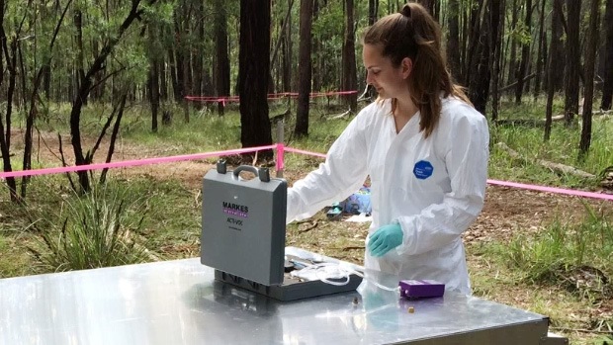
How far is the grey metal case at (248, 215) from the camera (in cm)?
171.6
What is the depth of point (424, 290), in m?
1.792
